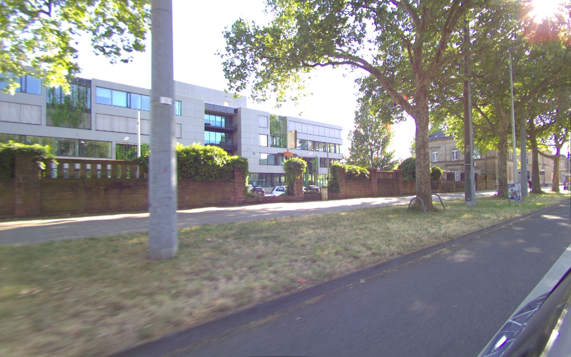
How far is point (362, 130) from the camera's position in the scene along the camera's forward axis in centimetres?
5063

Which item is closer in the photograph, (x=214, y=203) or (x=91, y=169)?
(x=91, y=169)

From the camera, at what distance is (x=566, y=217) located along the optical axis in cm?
1121

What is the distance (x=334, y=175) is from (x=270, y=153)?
3990 centimetres

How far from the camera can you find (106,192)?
12.8 metres

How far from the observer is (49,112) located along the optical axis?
127 ft

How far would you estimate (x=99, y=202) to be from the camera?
12.6 meters

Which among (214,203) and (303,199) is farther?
(303,199)

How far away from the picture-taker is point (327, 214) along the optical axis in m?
12.3

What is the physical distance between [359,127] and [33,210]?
1790 inches

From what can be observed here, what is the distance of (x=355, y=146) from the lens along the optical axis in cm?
4909

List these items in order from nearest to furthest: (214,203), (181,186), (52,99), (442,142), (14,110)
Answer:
(181,186) → (214,203) → (14,110) → (52,99) → (442,142)

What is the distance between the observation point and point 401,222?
31.6 feet

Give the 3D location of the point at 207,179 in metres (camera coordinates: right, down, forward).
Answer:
(-3.99, 0.21, 15.88)

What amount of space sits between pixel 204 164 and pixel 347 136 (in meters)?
37.9

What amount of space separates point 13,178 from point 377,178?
80.1ft

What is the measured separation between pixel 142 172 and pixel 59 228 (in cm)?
529

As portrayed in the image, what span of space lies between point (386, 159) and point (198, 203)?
123 feet

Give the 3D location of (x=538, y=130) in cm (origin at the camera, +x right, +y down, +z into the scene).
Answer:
(2740, -455, 3151)

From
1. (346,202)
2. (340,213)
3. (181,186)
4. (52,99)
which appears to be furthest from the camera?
(52,99)

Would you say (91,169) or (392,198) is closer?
(91,169)

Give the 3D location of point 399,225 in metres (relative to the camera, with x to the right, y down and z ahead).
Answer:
(3.38, 1.40, 8.49)

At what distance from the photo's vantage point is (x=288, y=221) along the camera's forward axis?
1030cm
